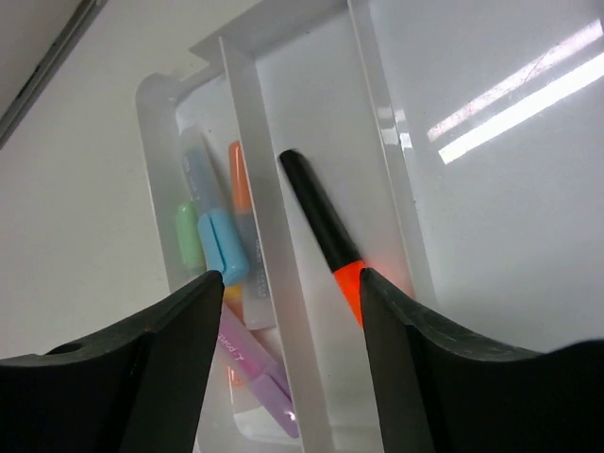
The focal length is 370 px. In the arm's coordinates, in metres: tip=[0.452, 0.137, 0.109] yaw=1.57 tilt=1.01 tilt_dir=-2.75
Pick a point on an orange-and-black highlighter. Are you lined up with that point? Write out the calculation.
Orange-and-black highlighter: at (321, 231)
Where the gripper would land if it went straight down: (355, 266)
Error right in the picture ~ -0.019 m
Error up in the picture ~ 0.019 m
Picture right, in the arm's axes = (cos(yaw), sin(yaw)) = (cos(1.57), sin(1.57)) = (0.001, 1.000)
Picture up, in the arm's axes = (-sin(yaw), cos(yaw)) = (-1.000, 0.001)
Move = error right * picture right + error up * picture up = -0.019 * (0.001, 1.000) + 0.019 * (-1.000, 0.001) = (-0.019, -0.019) m
New position = tip + move = (0.452, 0.137) + (-0.019, -0.019) = (0.433, 0.118) m
Distance to move = sqrt((-0.019)**2 + (-0.019)**2) = 0.027 m
Lined up (within 0.02 m)? 0.027 >= 0.02, so no
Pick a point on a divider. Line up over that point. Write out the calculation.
Divider: at (269, 245)
Where the gripper would land if it went straight down: (355, 266)
Error right in the picture ~ -0.047 m
Error up in the picture ~ 0.012 m
Picture right, in the arm's axes = (cos(yaw), sin(yaw)) = (cos(1.57), sin(1.57)) = (0.001, 1.000)
Picture up, in the arm's axes = (-sin(yaw), cos(yaw)) = (-1.000, 0.001)
Move = error right * picture right + error up * picture up = -0.047 * (0.001, 1.000) + 0.012 * (-1.000, 0.001) = (-0.012, -0.047) m
New position = tip + move = (0.452, 0.137) + (-0.012, -0.047) = (0.440, 0.090) m
Distance to move = sqrt((-0.012)**2 + (-0.047)**2) = 0.049 m
Lined up to begin with (within 0.02 m)? 0.049 >= 0.02, so no
